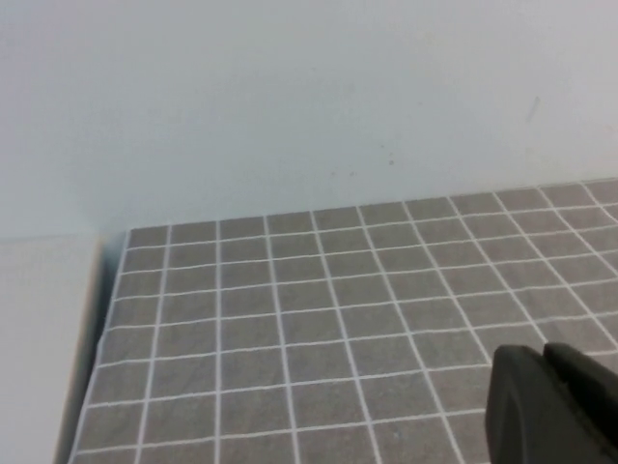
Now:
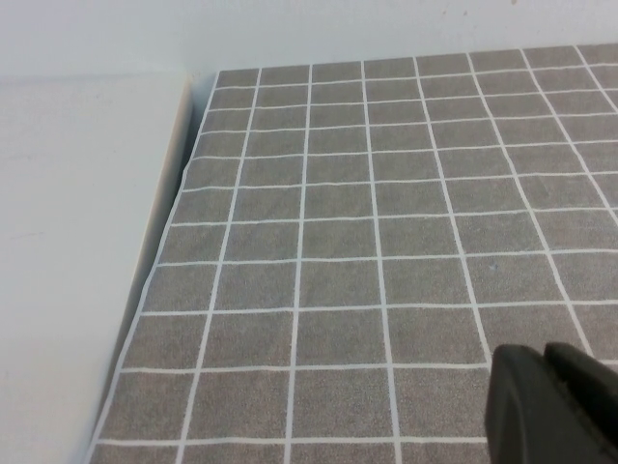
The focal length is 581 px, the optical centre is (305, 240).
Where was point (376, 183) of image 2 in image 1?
[286, 346]
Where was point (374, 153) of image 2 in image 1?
[282, 313]
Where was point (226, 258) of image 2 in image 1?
[145, 440]
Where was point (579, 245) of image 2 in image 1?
[467, 401]
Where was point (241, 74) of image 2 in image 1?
[152, 233]
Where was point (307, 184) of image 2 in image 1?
[222, 351]
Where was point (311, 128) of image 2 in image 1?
[222, 288]
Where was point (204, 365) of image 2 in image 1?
out of view
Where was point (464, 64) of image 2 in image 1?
[356, 217]
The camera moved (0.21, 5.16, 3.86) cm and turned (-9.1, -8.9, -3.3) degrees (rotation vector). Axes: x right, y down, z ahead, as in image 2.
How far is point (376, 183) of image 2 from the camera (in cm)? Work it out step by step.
Same point in image 1: (286, 346)
Lens distortion: small
Corrected for the turn = (286, 346) rotated by (9.1, 8.9, 3.3) degrees = (373, 254)
Shift in y = 254 - 183 = 71 px
Pixels from centre = 254 - 240 = 14 px
Depth = (focal length · move down - pixels from centre · move ahead) / shift = (581 · 5.16 - 14 · 3.86) / 71 = (2997.96 - 54.04) / 71 = 2943.92 / 71 = 41.5 cm
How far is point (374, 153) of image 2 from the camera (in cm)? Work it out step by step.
Same point in image 1: (282, 313)
Lens distortion: small
Corrected for the turn = (282, 313) rotated by (9.1, 8.9, 3.3) degrees = (371, 222)
Shift in y = 222 - 153 = 69 px
Pixels from centre = 222 - 240 = -18 px
Depth = (focal length · move down - pixels from centre · move ahead) / shift = (581 · 5.16 - (-18) · 3.86) / 69 = (2997.96 - (-69.48)) / 69 = 3067.44 / 69 = 44.5 cm
